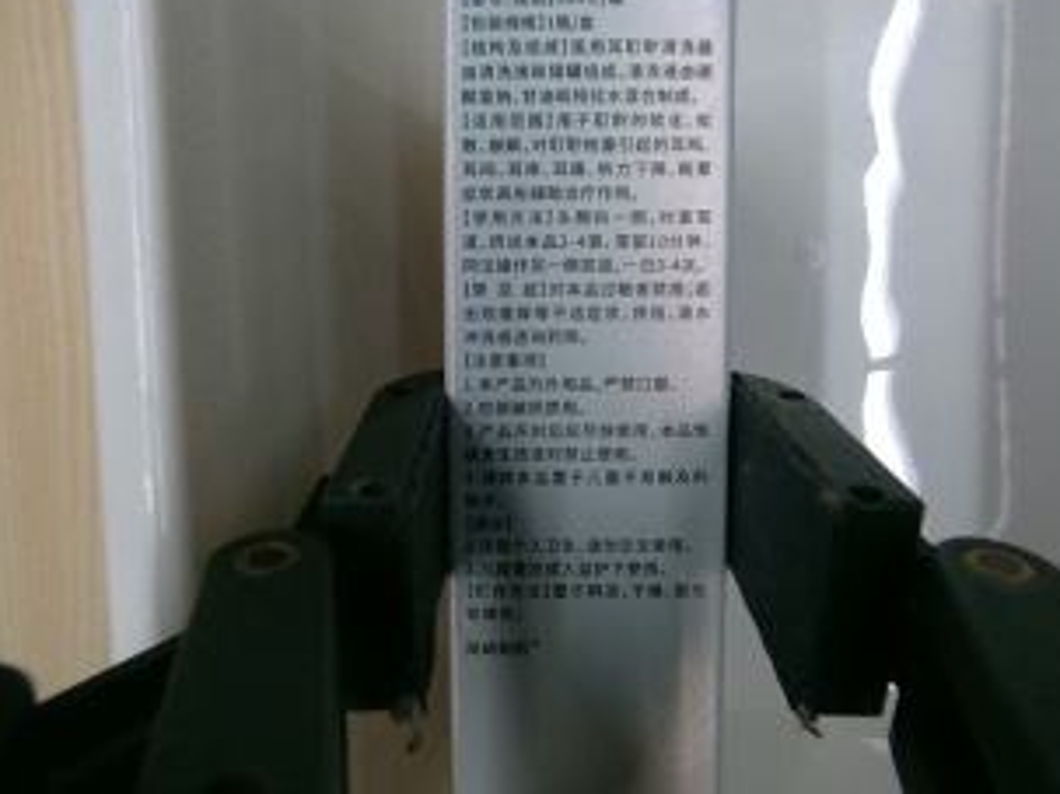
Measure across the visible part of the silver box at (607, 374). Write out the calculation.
Actual span ≈ 3.2 cm
Edge pixels: (446, 374), (725, 374)
Span in pixels = 725 - 446 = 279 px
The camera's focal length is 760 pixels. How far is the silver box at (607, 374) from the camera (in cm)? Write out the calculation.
Distance = focal length × actual span / span in pixels = 760 × 3.2 / 279 = 8.7 cm
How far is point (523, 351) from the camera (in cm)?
8.8
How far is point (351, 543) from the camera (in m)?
0.070
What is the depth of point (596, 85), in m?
0.086
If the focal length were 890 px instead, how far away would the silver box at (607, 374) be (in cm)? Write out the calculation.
Distance = focal length × actual span / span in pixels = 890 × 3.2 / 279 = 10.2 cm
